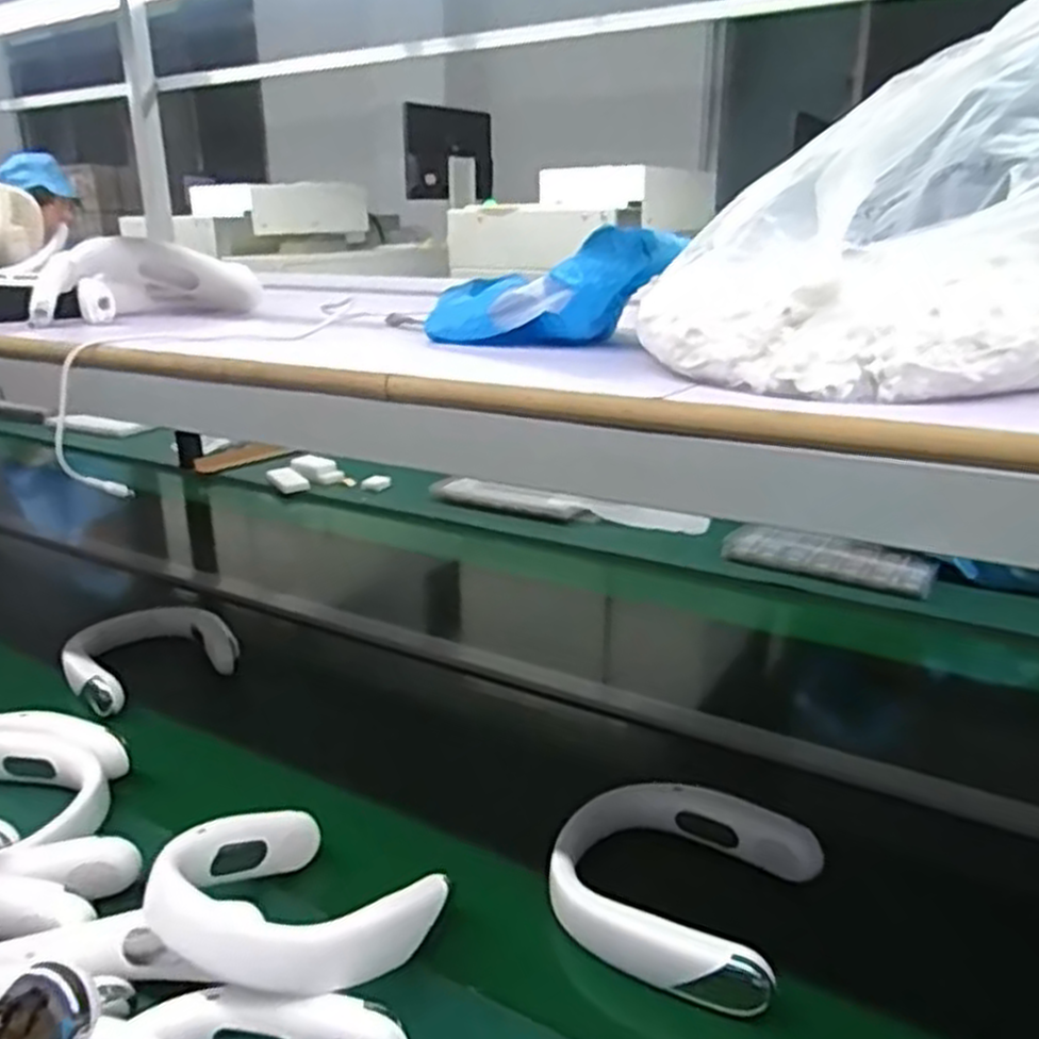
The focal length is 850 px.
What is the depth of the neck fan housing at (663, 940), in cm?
74.9
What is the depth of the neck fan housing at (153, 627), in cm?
116.5
